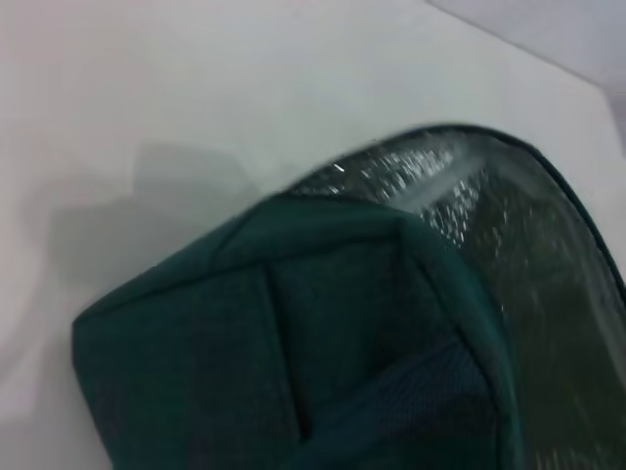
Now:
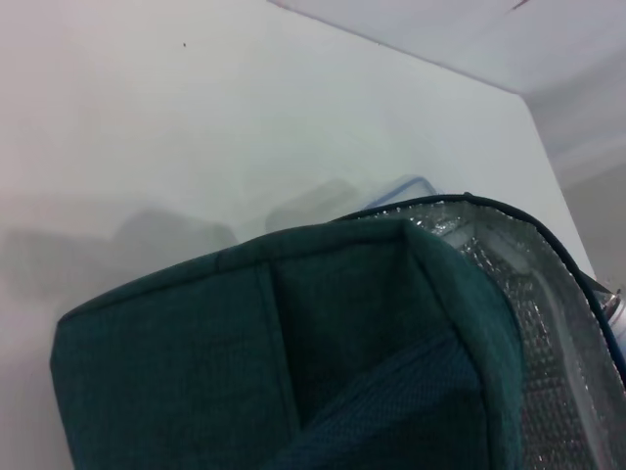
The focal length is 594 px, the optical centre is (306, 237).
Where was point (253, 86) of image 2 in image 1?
[346, 46]
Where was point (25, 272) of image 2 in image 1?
[148, 189]
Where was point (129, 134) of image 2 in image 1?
[236, 78]
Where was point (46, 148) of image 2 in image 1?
[167, 82]
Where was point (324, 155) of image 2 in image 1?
[407, 118]
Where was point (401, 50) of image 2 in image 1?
[485, 25]
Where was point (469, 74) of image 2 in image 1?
[549, 56]
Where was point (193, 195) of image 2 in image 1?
[288, 140]
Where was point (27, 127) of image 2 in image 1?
[152, 62]
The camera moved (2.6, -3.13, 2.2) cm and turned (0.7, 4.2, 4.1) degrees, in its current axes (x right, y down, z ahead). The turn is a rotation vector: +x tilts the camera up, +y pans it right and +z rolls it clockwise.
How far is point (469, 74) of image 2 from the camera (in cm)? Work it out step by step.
Same point in image 1: (549, 56)
Lens distortion: small
With the camera's turn undone = (549, 56) rotated by (-0.7, -4.2, -4.1) degrees = (486, 54)
Parallax in y = 54 - 74 = -20 px
Pixels from centre = 54 - 237 = -183 px
Depth = (focal length · move down - pixels from centre · move ahead) / parallax = (594 · (-3.13) - (-183) · 2.2) / (-20) = (-1859.22 - (-402.6)) / (-20) = -1456.62 / (-20) = 72.8 cm
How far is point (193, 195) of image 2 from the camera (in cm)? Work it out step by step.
Same point in image 1: (288, 140)
Lens distortion: small
With the camera's turn undone = (288, 140) rotated by (-0.7, -4.2, -4.1) degrees = (238, 150)
Parallax in x = 238 - 193 = 45 px
Pixels from centre = 238 - 306 = -68 px
Depth = (focal length · move right - pixels from centre · move ahead) / parallax = (594 · 2.6 - (-68) · 2.2) / 45 = (1544.4 - (-149.6)) / 45 = 1694 / 45 = 37.6 cm
